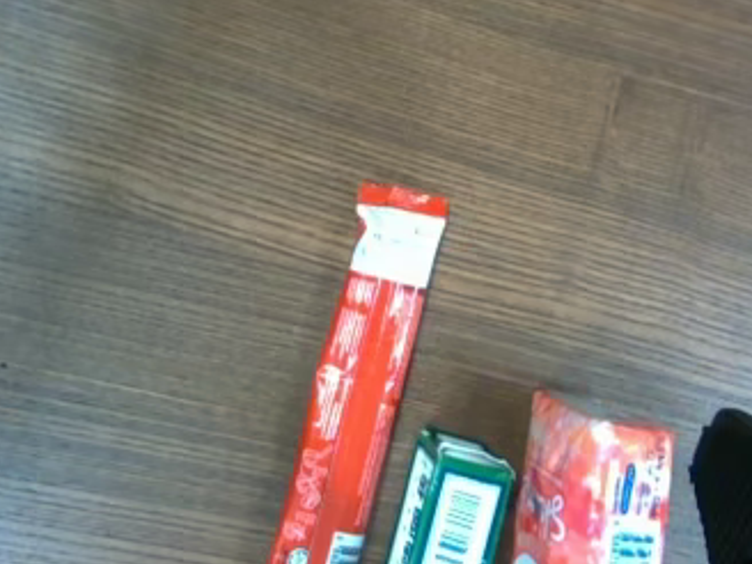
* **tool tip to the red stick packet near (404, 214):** 16.2 cm
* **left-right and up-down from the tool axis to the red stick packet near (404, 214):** right 2.5 cm, down 4.7 cm
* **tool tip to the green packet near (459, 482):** 14.5 cm
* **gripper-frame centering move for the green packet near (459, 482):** right 3.9 cm, down 10.6 cm
